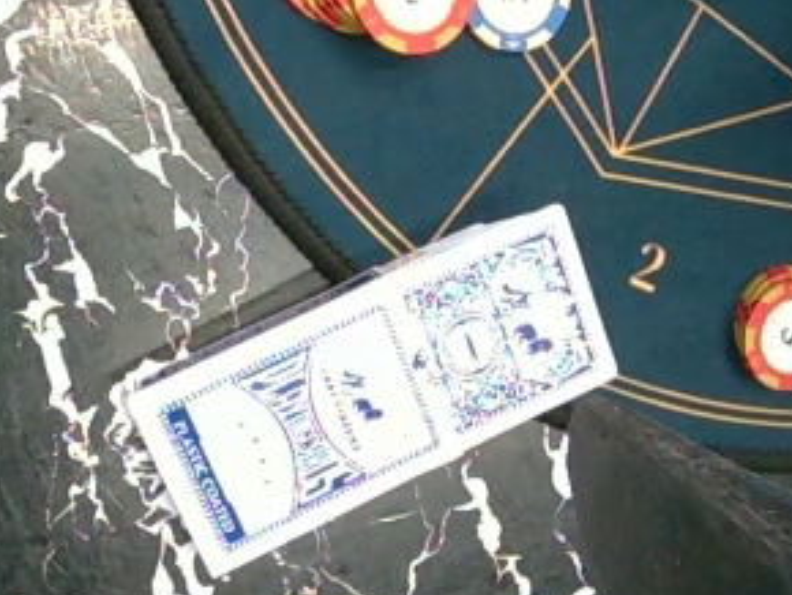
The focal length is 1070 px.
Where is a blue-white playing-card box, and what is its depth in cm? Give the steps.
Location: (307, 416)
Edges: (164, 485), (584, 282)
Size in the image = √((584 − 164)² + (485 − 282)²) = 466 px
True size ≈ 14.9 cm
Depth = focal length × true size / size in the image = 1070 × 14.9 / 466 = 34.2 cm
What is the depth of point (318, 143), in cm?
34.2
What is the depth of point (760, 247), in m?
0.385
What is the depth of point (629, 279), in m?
0.374
